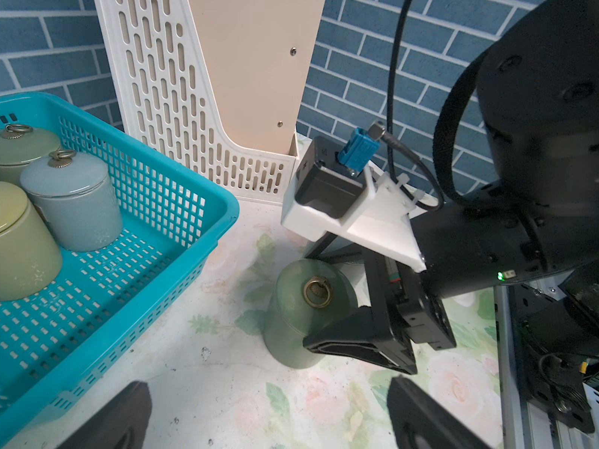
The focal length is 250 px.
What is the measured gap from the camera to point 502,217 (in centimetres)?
15.7

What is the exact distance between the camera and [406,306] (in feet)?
0.505

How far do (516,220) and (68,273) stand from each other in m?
0.409

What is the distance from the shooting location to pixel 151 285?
175mm

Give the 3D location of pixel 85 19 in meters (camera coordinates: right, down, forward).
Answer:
(-0.333, -0.298, 0.367)

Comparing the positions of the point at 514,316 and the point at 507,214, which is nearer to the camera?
the point at 507,214

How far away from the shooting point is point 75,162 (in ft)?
0.818

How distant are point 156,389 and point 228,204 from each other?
180mm

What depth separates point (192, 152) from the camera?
0.364m

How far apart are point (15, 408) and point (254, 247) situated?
27.5cm

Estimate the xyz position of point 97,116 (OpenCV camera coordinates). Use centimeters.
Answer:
(-38.0, -19.0, 43.7)

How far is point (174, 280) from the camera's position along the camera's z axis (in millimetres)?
184

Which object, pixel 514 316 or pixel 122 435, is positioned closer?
pixel 122 435

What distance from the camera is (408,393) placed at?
0.272 ft

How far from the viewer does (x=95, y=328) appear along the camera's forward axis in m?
0.233

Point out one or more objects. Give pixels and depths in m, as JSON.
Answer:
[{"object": "green tea canister", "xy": [290, 311], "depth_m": 0.216}]

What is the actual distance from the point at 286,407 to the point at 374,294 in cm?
15.6
